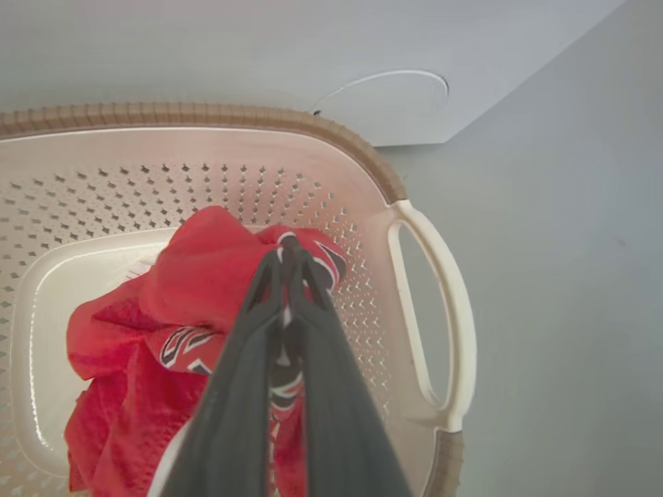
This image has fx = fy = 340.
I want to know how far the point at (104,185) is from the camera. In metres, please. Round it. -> 0.21 metres
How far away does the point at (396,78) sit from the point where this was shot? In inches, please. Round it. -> 9 inches
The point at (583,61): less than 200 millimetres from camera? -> no
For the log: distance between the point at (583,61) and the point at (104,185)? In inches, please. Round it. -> 24 inches
